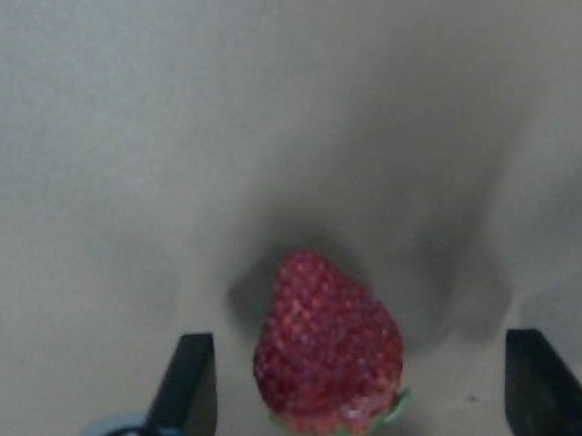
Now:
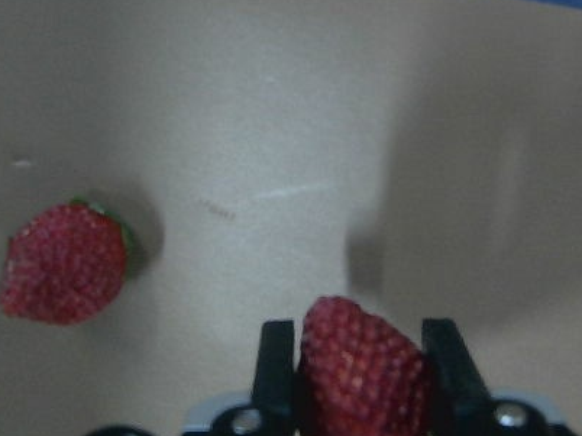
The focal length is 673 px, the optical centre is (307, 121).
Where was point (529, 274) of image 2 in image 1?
out of view
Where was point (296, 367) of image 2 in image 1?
on the gripper
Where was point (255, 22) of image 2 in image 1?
out of view
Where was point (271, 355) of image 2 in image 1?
on the gripper
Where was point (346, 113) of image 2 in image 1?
out of view
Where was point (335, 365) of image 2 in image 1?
moved
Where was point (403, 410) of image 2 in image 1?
moved
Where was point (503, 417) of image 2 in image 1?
on the gripper
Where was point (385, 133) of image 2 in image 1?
out of view
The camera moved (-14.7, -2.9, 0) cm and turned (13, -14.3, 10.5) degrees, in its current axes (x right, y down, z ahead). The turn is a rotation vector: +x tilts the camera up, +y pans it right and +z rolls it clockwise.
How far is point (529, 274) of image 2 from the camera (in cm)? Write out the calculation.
Same point in image 1: out of view, so can't triangulate
Estimated depth ≈ 15.9 cm
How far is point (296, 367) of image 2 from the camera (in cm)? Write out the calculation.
Same point in image 1: it moves with the camera, so can't triangulate
Estimated depth ≈ 13.9 cm
